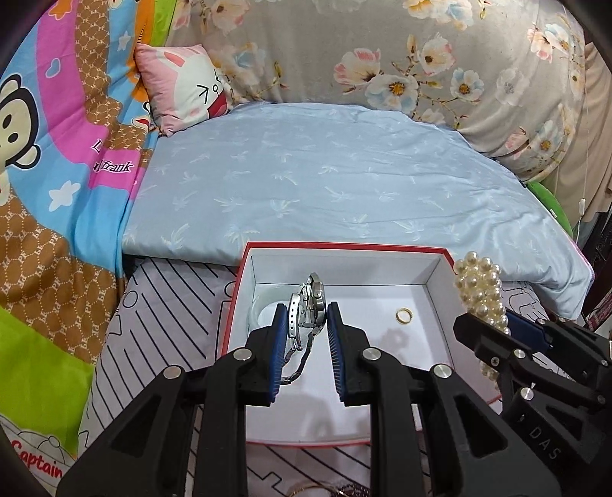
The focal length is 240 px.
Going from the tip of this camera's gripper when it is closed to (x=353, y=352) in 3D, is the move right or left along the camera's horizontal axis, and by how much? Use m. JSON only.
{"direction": "right", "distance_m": 0.018}

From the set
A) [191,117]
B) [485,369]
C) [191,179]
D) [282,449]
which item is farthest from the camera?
[191,117]

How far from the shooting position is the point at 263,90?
2.568ft

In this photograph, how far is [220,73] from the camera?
2.274ft

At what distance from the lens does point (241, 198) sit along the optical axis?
0.33 meters

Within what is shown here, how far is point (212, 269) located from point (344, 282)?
0.531 feet

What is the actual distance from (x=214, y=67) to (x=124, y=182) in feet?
2.26

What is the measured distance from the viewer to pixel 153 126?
522 millimetres

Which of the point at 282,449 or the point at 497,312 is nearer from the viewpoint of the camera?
the point at 497,312

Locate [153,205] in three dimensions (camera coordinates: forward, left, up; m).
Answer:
(0.307, 0.238, 0.067)

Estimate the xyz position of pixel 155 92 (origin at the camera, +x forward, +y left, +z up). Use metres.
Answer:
(0.483, 0.455, 0.471)

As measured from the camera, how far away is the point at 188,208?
30.8 cm

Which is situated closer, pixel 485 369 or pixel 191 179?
pixel 485 369

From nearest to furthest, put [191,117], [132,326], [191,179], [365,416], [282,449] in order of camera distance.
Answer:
[282,449]
[365,416]
[132,326]
[191,179]
[191,117]

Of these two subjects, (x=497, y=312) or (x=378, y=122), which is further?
(x=378, y=122)

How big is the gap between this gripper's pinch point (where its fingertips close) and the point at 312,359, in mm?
107

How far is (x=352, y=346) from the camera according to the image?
3.32 inches

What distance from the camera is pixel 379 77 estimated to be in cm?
71.0

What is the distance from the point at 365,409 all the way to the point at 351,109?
0.94 meters

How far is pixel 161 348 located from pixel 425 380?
238 millimetres

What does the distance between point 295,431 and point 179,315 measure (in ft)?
0.56

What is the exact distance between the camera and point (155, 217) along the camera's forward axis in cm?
28.8

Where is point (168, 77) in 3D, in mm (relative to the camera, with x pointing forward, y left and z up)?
(474, 413, 513)

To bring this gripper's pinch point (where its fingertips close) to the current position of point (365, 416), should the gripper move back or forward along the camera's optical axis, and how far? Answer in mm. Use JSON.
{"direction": "forward", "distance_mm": 37}

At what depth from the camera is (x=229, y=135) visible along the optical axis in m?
0.55

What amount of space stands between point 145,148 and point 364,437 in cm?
67.7

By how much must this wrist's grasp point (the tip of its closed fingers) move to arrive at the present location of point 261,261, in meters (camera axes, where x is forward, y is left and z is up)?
(0.118, 0.047, 0.021)
